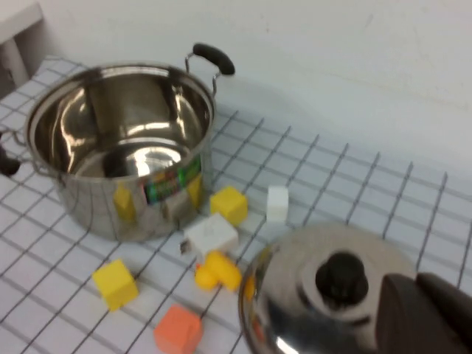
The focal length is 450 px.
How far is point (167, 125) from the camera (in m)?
0.664
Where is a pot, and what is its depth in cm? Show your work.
Position in the image: (122, 148)
Edges: (120, 63), (159, 235)
Size in the image = sqrt((159 - 120)^2 + (235 - 63)^2) = 176 px
Real size ≈ 25.0 cm
Depth = focal length * real size / size in the image = 450 * 25.0 / 176 = 63.9 cm
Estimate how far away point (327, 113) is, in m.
0.704
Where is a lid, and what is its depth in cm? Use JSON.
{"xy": [325, 296], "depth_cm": 46.5}
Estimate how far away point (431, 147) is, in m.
0.656
